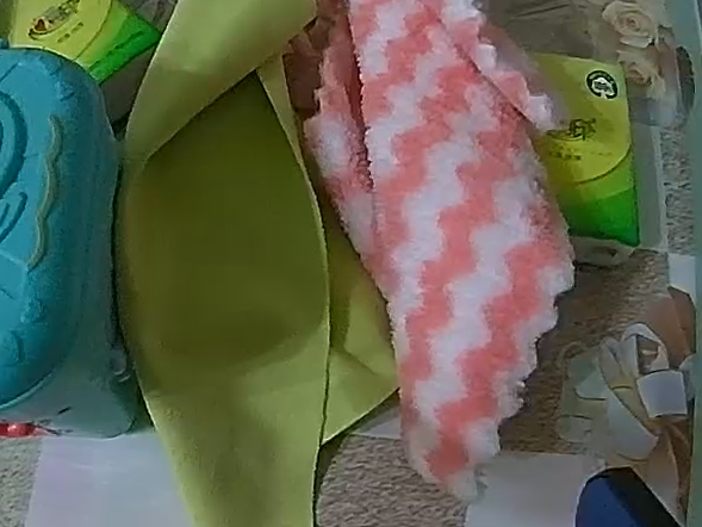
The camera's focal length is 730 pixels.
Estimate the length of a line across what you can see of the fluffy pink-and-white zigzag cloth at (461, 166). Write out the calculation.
Physical span ≈ 5.5 cm
Edges: (336, 207), (532, 143)
Span in pixels = sqrt((532 - 336)^2 + (207 - 143)^2) = 206 px
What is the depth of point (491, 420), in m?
0.162
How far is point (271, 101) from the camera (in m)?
0.196
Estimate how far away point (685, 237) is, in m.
0.213
